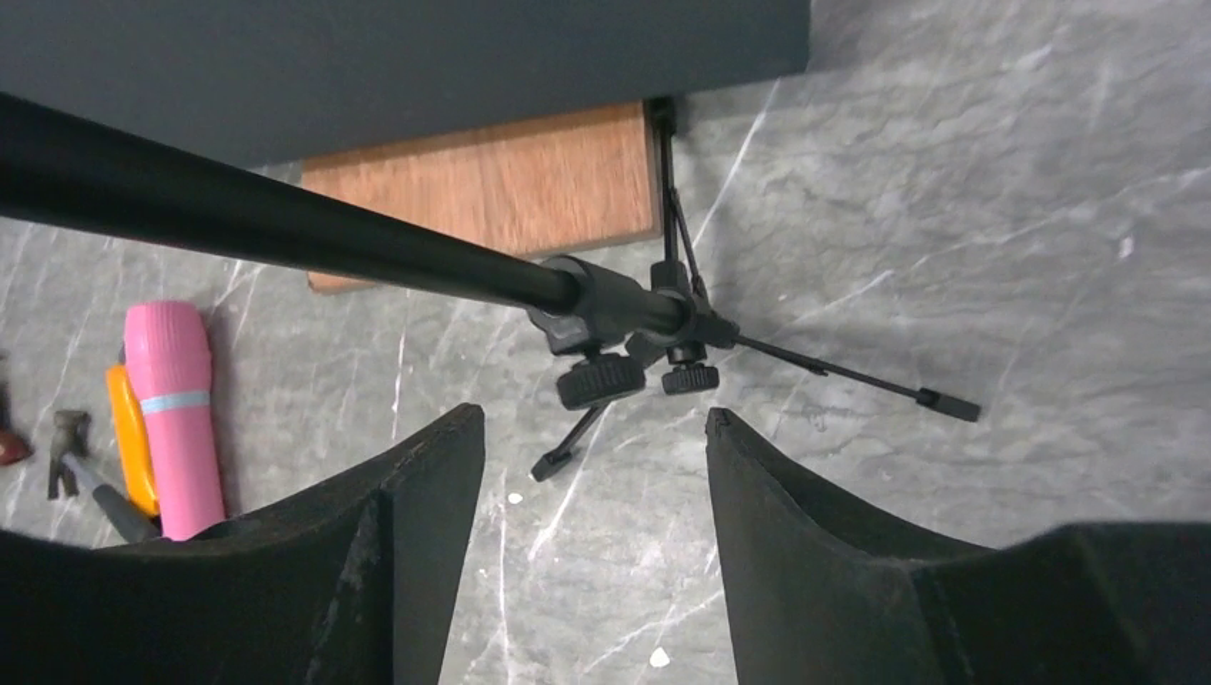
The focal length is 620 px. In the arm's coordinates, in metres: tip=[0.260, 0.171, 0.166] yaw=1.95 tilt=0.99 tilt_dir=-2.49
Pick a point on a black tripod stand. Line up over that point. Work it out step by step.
Black tripod stand: pixel (99, 181)
Where the gripper would land: (594, 417)
Offset right in the picture ≈ 0.000 m
Offset up in the picture ≈ 0.026 m
Picture right, in the arm's axes = (cos(yaw), sin(yaw)) = (cos(1.95), sin(1.95)) = (-0.370, 0.929)
Picture up, in the arm's axes = (-sin(yaw), cos(yaw)) = (-0.929, -0.370)
Move = offset right × picture right + offset up × picture up = 0.000 × (-0.370, 0.929) + 0.026 × (-0.929, -0.370) = (-0.024, -0.010) m
Target = tip + move = (0.260, 0.171) + (-0.024, -0.010) = (0.236, 0.161) m
Distance to move = √((-0.024)² + (-0.010)²) = 0.026 m
Lined up before the move (within 0.02 m)? 0.026 ≥ 0.02, so no
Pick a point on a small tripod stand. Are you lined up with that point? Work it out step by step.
Small tripod stand: pixel (691, 377)
Where the gripper would land: (594, 417)
Offset right in the picture ≈ -0.001 m
Offset up in the picture ≈ 0.010 m
Picture right, in the arm's axes = (cos(yaw), sin(yaw)) = (cos(1.95), sin(1.95)) = (-0.370, 0.929)
Picture up, in the arm's axes = (-sin(yaw), cos(yaw)) = (-0.929, -0.370)
Move = offset right × picture right + offset up × picture up = -0.001 × (-0.370, 0.929) + 0.010 × (-0.929, -0.370) = (-0.009, -0.005) m
Target = tip + move = (0.260, 0.171) + (-0.009, -0.005) = (0.251, 0.166) m
Distance to move = √((-0.009)² + (-0.005)²) = 0.010 m
Lined up (within 0.02 m)? 0.010 < 0.02, so yes
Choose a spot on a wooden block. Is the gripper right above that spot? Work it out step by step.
Wooden block: pixel (536, 186)
Where the gripper would land: (594, 417)
Offset right in the picture ≈ -0.094 m
Offset up in the picture ≈ 0.108 m
Picture right, in the arm's axes = (cos(yaw), sin(yaw)) = (cos(1.95), sin(1.95)) = (-0.370, 0.929)
Picture up, in the arm's axes = (-sin(yaw), cos(yaw)) = (-0.929, -0.370)
Move = offset right × picture right + offset up × picture up = -0.094 × (-0.370, 0.929) + 0.108 × (-0.929, -0.370) = (-0.066, -0.127) m
Target = tip + move = (0.260, 0.171) + (-0.066, -0.127) = (0.194, 0.044) m
Distance to move = √((-0.066)² + (-0.127)²) = 0.143 m
Lined up (within 0.02 m)? 0.143 ≥ 0.02, so no
